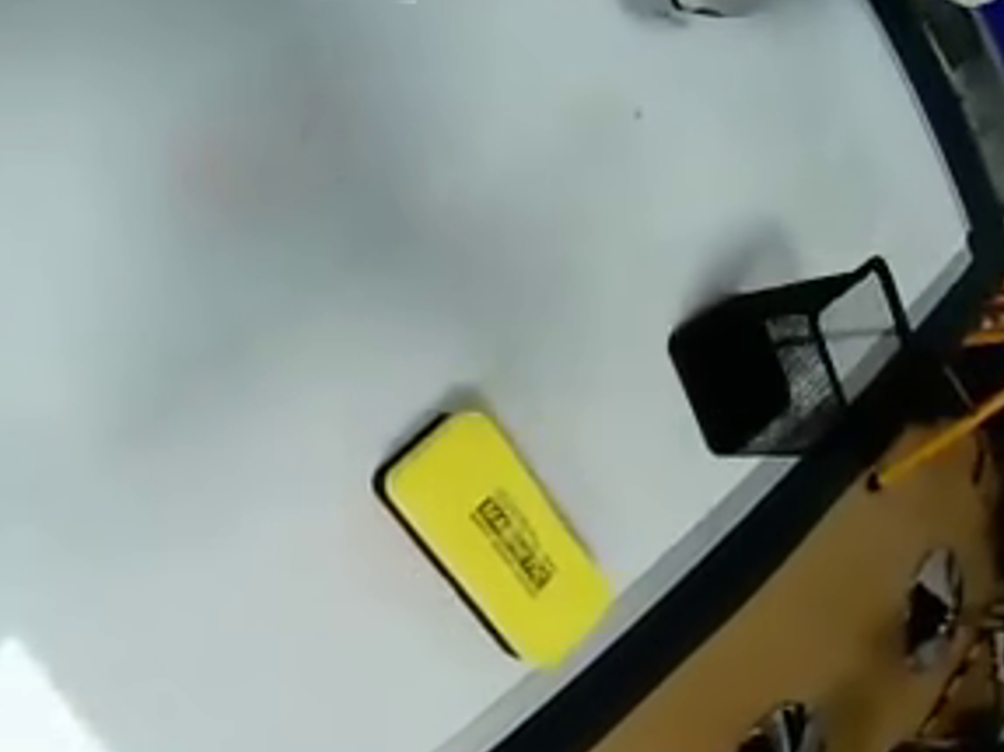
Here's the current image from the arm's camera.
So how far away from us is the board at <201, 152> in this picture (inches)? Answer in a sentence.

The board at <201, 152> lies at roughly 10.3 in from the camera.

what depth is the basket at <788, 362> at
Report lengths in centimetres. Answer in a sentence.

Looking through the camera, the basket at <788, 362> is about 31.4 cm away.

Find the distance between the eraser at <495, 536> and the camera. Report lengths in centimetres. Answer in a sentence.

From where the picture was taken, the eraser at <495, 536> is about 29.2 cm away.

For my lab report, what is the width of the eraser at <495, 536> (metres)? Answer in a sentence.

The physical width of the eraser at <495, 536> comes out to 0.054 m.

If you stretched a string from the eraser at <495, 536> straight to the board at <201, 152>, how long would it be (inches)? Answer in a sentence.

The real-world distance between the eraser at <495, 536> and the board at <201, 152> is approximately 7.7 in.

